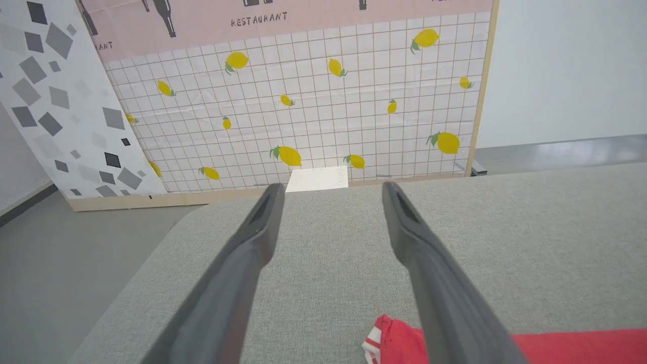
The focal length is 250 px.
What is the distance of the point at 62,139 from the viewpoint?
3.273 feet

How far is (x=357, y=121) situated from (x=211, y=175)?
25.62 inches

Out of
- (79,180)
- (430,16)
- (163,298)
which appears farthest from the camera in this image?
(79,180)

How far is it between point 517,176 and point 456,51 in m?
0.52

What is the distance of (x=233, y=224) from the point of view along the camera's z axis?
40.5 cm

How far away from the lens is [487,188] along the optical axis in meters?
0.39

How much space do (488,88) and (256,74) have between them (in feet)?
2.94

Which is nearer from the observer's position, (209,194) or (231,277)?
(231,277)

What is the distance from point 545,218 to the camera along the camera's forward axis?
310mm

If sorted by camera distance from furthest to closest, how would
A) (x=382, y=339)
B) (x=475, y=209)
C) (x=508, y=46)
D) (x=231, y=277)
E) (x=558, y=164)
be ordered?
1. (x=558, y=164)
2. (x=508, y=46)
3. (x=475, y=209)
4. (x=382, y=339)
5. (x=231, y=277)

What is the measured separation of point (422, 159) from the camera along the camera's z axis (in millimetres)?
950

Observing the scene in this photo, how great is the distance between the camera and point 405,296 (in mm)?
245

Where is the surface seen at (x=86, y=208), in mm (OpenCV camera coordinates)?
(-1231, 187, 1235)

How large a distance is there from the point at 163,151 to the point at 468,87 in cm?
117.1

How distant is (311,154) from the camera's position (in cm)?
96.8

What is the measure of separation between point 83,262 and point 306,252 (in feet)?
3.81

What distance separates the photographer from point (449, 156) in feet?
3.08

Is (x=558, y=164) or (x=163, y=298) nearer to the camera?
(x=163, y=298)

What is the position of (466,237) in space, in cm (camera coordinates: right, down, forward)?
(17.9, 8.1, 30.0)

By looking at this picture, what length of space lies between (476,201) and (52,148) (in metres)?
1.58

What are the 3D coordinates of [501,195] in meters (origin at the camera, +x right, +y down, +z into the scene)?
(0.275, 0.035, 0.370)

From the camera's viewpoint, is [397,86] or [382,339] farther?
[397,86]

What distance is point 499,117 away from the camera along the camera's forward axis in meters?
1.03
